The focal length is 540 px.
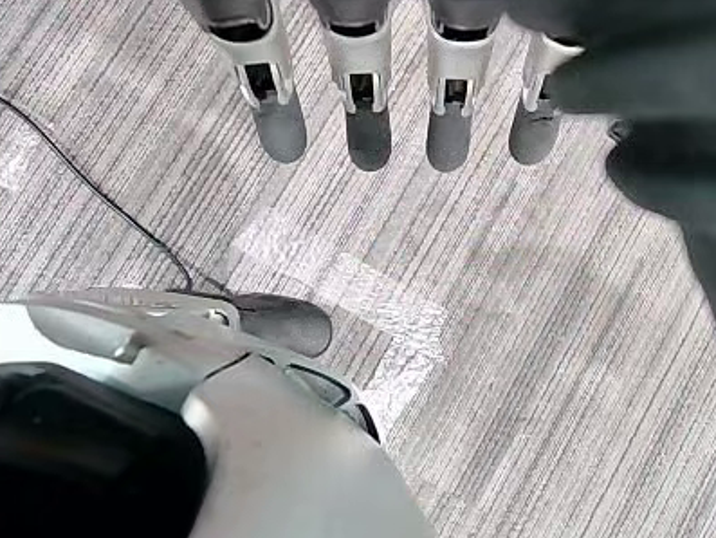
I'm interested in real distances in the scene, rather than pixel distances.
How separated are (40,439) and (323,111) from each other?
0.518 metres

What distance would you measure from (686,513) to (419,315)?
43.5 centimetres

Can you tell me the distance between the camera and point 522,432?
0.649m

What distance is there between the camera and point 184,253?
2.056 ft

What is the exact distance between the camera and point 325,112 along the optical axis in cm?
62.7

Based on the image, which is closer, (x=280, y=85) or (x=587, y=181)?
(x=280, y=85)

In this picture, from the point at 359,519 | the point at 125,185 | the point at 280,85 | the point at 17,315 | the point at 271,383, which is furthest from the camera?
the point at 125,185

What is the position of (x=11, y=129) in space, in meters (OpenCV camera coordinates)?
(-0.362, -0.148, 0.616)

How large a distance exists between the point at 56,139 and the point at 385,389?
1.471 ft

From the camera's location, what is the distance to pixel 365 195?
2.070 ft

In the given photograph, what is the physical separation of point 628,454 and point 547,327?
19.4 centimetres

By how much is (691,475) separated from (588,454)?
0.146m

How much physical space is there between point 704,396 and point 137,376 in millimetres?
713

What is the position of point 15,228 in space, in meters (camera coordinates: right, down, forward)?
(-0.358, -0.044, 0.620)

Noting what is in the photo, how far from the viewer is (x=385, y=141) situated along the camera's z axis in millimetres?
188

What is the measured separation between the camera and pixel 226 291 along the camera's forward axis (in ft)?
2.069

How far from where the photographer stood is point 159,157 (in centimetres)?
62.2

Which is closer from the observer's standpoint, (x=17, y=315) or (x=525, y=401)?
(x=17, y=315)

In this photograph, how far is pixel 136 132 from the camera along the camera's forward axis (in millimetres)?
621

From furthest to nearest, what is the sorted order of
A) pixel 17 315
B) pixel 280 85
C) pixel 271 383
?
pixel 17 315, pixel 271 383, pixel 280 85

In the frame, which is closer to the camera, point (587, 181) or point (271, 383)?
point (271, 383)

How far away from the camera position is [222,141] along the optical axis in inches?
24.56

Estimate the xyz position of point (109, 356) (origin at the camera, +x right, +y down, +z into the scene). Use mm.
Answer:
(-79, 28, 187)
